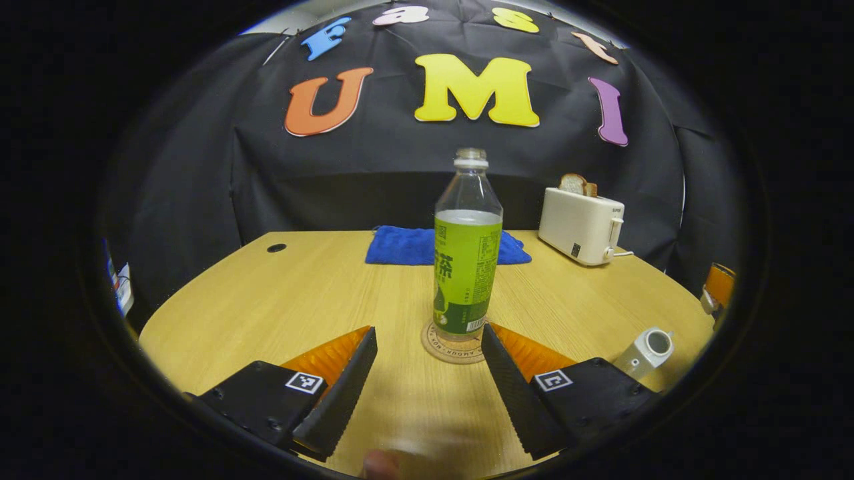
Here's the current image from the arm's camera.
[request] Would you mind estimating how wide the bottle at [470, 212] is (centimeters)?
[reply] ~4.8 centimeters
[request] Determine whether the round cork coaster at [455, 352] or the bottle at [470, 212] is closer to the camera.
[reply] The bottle
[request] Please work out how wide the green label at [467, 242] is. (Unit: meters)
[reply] ~0.048 meters
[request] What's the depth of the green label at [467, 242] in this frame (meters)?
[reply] ~0.149 meters
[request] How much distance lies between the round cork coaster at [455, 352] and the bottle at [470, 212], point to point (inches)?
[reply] ~5.7 inches
